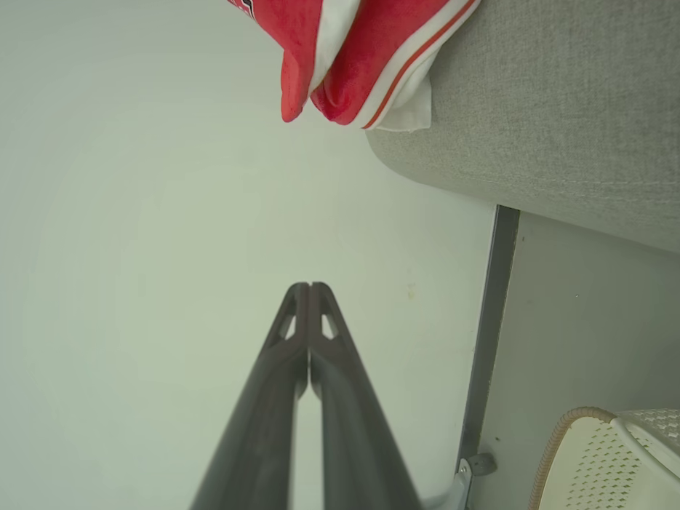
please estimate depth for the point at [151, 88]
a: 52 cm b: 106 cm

a

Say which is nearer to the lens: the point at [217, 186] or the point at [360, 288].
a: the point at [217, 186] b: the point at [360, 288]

a

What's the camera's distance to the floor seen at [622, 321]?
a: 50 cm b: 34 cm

a

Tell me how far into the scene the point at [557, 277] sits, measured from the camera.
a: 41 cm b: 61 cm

b

